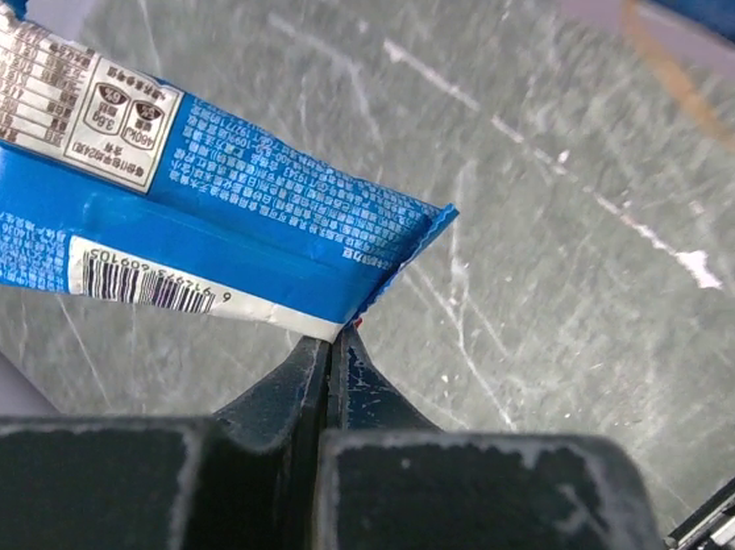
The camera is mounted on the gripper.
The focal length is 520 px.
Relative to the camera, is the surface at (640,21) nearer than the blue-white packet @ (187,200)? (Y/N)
N
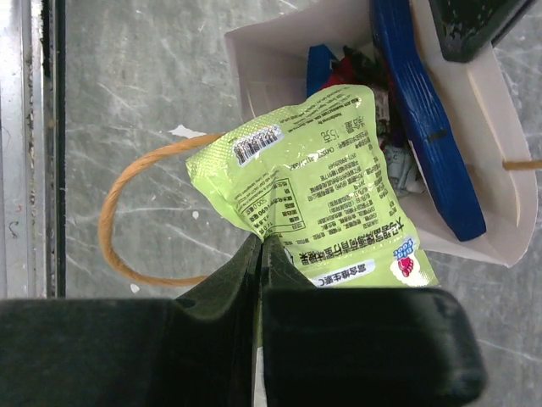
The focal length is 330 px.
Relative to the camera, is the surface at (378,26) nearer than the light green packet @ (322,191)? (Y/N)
N
